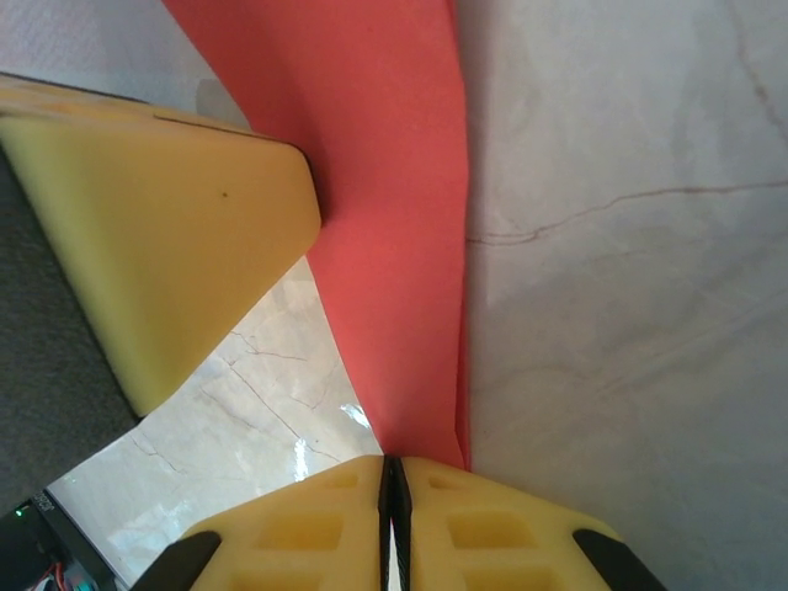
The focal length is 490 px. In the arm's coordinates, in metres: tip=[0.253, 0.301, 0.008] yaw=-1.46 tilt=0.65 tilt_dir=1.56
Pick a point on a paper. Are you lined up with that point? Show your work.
Paper: at (353, 80)
Where the gripper would land if lowered vertically: (401, 474)
Gap right in the image ≈ -0.004 m
Gap up in the image ≈ 0.070 m
Image right, in the arm's axes = (cos(yaw), sin(yaw)) = (cos(-1.46), sin(-1.46)) = (0.111, -0.994)
Image up, in the arm's axes = (-sin(yaw), cos(yaw)) = (0.994, 0.111)
Move = gap right × image right + gap up × image up = -0.004 × (0.111, -0.994) + 0.070 × (0.994, 0.111) = (0.069, 0.012) m
New position = tip + move = (0.253, 0.301) + (0.069, 0.012) = (0.322, 0.313) m
Length of the move = √(0.069² + 0.012²) = 0.070 m
Lined up (within 0.02 m)? 0.070 ≥ 0.02, so no
